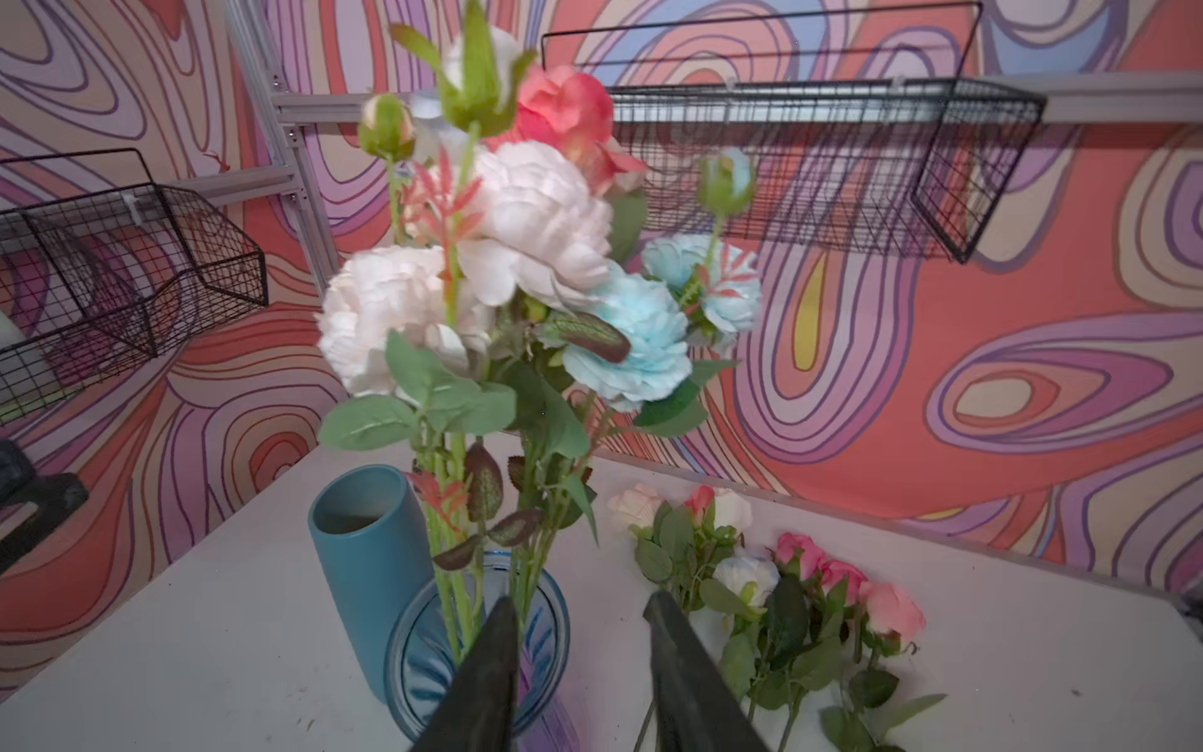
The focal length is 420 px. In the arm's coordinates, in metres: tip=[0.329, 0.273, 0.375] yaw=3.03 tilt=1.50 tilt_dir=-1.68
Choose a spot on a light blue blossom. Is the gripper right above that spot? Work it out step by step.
Light blue blossom: pixel (636, 304)
Spot straight below the gripper: below the picture
Gap right in the picture ≈ 0.029 m
Gap up in the picture ≈ 0.112 m
Picture right, in the arm's axes = (cos(yaw), sin(yaw)) = (cos(3.03), sin(3.03)) = (-0.994, 0.111)
Picture up, in the arm's axes = (-sin(yaw), cos(yaw)) = (-0.111, -0.994)
Move = gap right × picture right + gap up × picture up = 0.029 × (-0.994, 0.111) + 0.112 × (-0.111, -0.994) = (-0.041, -0.108) m
Target = tip + move = (0.329, 0.273) + (-0.041, -0.108) = (0.288, 0.165) m
Length of the move = √((-0.041)² + (-0.108)²) = 0.116 m
Lined up (within 0.02 m)? 0.116 ≥ 0.02, so no
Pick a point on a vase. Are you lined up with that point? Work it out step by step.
Vase: pixel (420, 669)
Spot straight below the gripper: below the picture
Gap right in the picture ≈ -0.091 m
Gap up in the picture ≈ 0.069 m
Picture right, in the arm's axes = (cos(yaw), sin(yaw)) = (cos(3.03), sin(3.03)) = (-0.994, 0.111)
Picture up, in the arm's axes = (-sin(yaw), cos(yaw)) = (-0.111, -0.994)
Move = gap right × picture right + gap up × picture up = -0.091 × (-0.994, 0.111) + 0.069 × (-0.111, -0.994) = (0.083, -0.079) m
Target = tip + move = (0.329, 0.273) + (0.083, -0.079) = (0.412, 0.194) m
Length of the move = √(0.083² + (-0.079)²) = 0.115 m
Lined up (within 0.02 m)? 0.115 ≥ 0.02, so no
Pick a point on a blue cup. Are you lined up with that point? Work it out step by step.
Blue cup: pixel (378, 562)
Spot straight below the gripper: below the picture
Gap right in the picture ≈ -0.149 m
Gap up in the picture ≈ 0.147 m
Picture right, in the arm's axes = (cos(yaw), sin(yaw)) = (cos(3.03), sin(3.03)) = (-0.994, 0.111)
Picture up, in the arm's axes = (-sin(yaw), cos(yaw)) = (-0.111, -0.994)
Move = gap right × picture right + gap up × picture up = -0.149 × (-0.994, 0.111) + 0.147 × (-0.111, -0.994) = (0.132, -0.163) m
Target = tip + move = (0.329, 0.273) + (0.132, -0.163) = (0.461, 0.110) m
Length of the move = √(0.132² + (-0.163)²) = 0.210 m
Lined up (within 0.02 m)? 0.210 ≥ 0.02, so no
